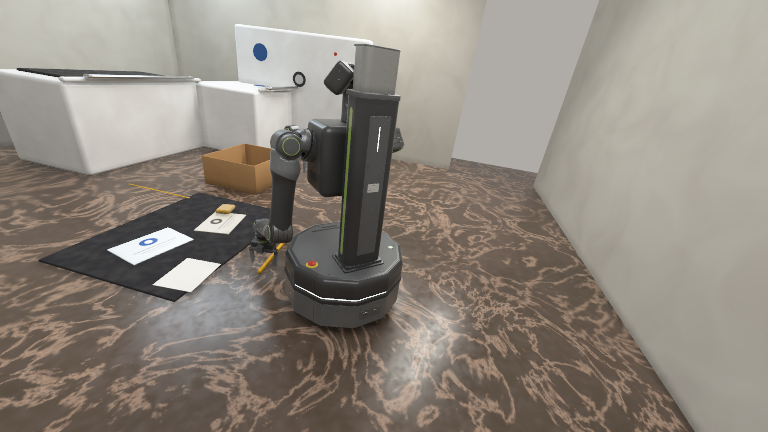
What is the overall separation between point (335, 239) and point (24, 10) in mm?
3553

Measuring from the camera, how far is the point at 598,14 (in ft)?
8.837

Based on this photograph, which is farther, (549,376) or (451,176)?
(451,176)

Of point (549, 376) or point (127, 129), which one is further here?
point (127, 129)

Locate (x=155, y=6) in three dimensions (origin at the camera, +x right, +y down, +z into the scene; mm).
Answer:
(-2701, -2476, 3583)

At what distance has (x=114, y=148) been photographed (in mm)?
2396

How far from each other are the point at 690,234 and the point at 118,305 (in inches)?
92.72

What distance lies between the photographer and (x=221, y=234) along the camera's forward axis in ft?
5.818

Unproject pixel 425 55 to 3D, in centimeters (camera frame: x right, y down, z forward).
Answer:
(45.0, -174.2, 329.0)

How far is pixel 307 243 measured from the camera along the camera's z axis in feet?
4.411

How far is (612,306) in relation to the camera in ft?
5.364

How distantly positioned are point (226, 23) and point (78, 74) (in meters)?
1.911

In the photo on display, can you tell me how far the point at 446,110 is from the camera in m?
3.459

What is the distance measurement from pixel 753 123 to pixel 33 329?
2.682 meters

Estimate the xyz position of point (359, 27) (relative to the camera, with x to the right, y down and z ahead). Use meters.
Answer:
(-0.269, -2.073, 3.333)

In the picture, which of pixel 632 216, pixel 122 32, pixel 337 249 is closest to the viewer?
pixel 337 249

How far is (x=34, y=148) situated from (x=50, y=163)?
14.7cm

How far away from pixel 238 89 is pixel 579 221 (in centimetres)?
319.4

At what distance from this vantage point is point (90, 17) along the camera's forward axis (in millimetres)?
3004

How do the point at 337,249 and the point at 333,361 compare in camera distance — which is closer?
the point at 333,361

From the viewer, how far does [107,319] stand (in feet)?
3.828

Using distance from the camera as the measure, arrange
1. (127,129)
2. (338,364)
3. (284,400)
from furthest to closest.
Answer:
(127,129), (338,364), (284,400)

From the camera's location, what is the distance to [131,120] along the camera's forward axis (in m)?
2.476
